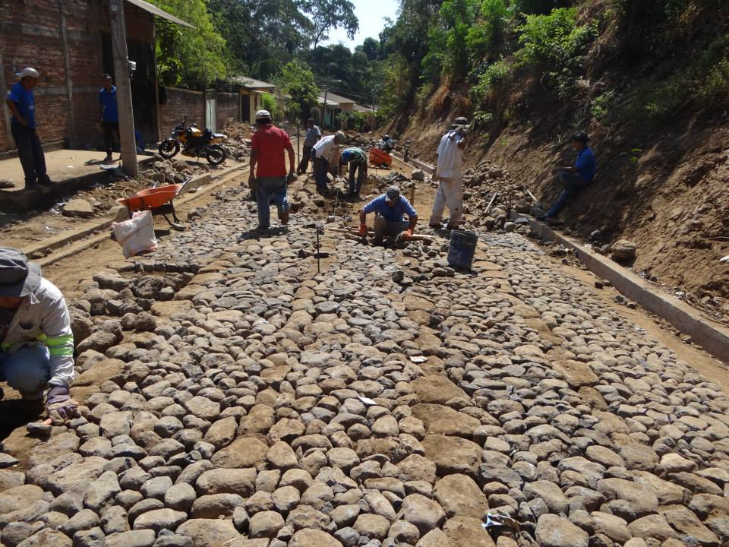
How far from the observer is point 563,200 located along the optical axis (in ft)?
28.6

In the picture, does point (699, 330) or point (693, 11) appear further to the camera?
point (693, 11)

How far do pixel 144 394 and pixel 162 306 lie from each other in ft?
5.26

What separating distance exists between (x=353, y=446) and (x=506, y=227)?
21.5 feet

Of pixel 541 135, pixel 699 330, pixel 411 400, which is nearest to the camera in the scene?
pixel 411 400

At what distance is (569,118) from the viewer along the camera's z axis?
11.4m

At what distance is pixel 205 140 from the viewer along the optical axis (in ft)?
42.4

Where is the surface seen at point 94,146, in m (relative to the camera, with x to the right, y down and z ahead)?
(-6.43, -3.03, 12.46)

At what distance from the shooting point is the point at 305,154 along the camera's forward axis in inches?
523

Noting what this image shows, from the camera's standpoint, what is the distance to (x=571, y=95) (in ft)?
38.6

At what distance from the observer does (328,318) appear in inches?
181

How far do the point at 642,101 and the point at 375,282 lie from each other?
6.36 m

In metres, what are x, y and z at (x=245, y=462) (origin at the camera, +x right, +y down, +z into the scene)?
(-0.63, 0.99, 2.75)

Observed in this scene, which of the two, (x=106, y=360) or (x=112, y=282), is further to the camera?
(x=112, y=282)

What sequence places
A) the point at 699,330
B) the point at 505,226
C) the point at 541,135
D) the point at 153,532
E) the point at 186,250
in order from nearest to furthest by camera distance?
the point at 153,532 → the point at 699,330 → the point at 186,250 → the point at 505,226 → the point at 541,135

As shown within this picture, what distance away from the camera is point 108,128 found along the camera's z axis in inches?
416

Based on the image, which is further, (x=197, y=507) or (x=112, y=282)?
(x=112, y=282)

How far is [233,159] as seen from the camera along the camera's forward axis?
15844 mm

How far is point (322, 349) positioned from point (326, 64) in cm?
6044

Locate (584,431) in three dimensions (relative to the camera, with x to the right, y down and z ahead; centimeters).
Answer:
(133, 95, 316)

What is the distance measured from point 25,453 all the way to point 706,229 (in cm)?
674

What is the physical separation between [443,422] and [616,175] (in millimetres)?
6655

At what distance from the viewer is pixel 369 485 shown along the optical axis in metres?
2.60
